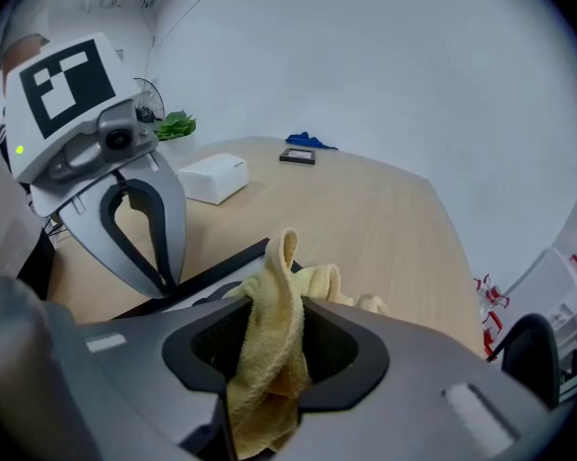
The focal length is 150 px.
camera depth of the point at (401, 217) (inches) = 10.4
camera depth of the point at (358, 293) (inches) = 5.6
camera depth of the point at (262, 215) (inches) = 9.1
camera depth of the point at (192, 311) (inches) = 2.7
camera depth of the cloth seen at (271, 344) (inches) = 3.3
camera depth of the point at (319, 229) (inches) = 8.5
